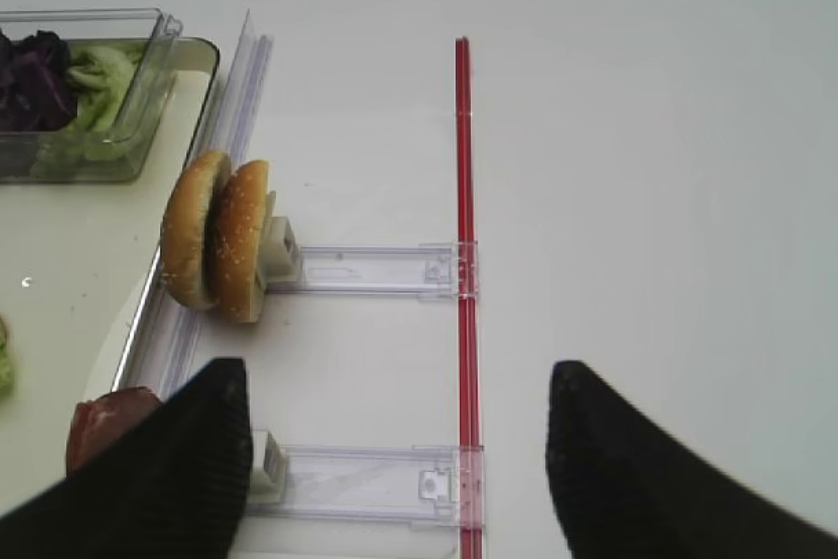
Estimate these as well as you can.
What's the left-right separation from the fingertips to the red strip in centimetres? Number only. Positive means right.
3.5

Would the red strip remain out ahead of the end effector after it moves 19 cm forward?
Nope

